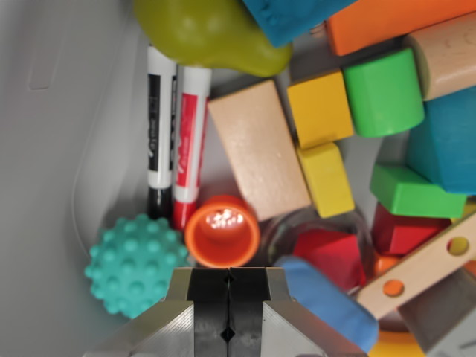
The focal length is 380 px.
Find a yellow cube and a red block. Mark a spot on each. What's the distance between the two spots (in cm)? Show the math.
Yellow cube: at (317, 100), depth ≈ 22.9 cm
Red block: at (332, 252), depth ≈ 25.5 cm
Gap in the image plane ≈ 9.9 cm
Depth gap = 25.5 − 22.9 = 2.6 cm
Total distance = √(gap in the image plane² + depth gap²) = √(9.9² + 2.6²) = 10.2 cm
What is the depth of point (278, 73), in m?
0.238
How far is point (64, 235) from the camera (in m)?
0.255
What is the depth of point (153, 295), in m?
0.235
